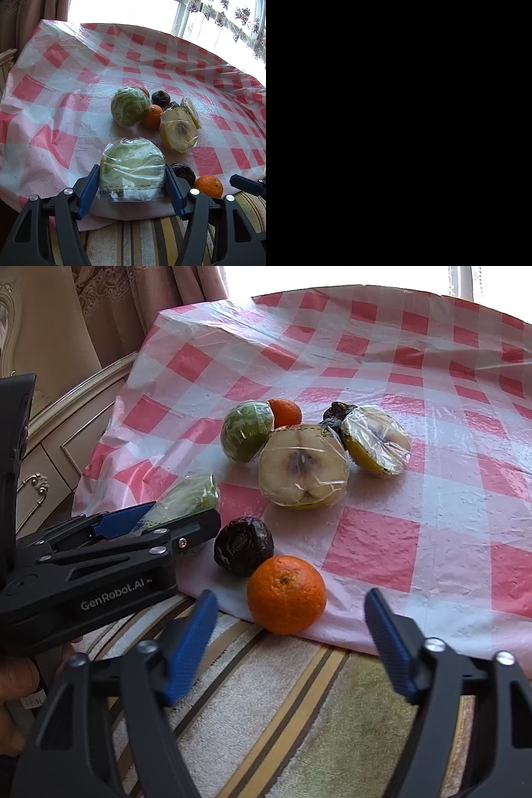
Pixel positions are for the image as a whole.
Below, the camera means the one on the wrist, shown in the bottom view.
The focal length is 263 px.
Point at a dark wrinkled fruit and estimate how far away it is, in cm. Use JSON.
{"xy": [244, 550], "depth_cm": 15.0}
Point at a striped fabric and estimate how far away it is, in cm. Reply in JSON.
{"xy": [293, 717], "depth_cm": 9.5}
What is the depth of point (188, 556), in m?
0.179
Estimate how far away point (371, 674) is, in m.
0.111
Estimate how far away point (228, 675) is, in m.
0.112
